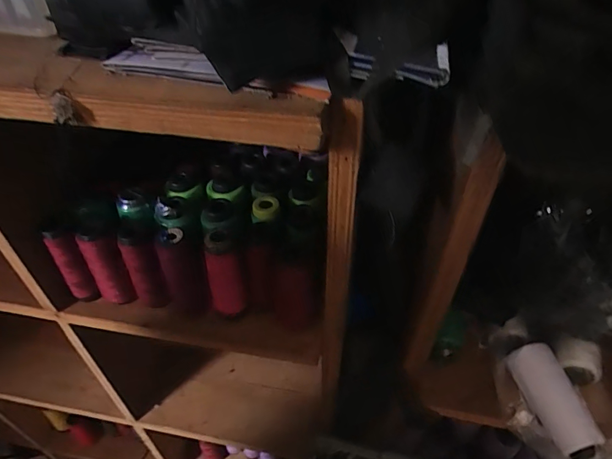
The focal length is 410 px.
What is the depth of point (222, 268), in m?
0.433
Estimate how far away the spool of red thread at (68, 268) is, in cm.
46.1
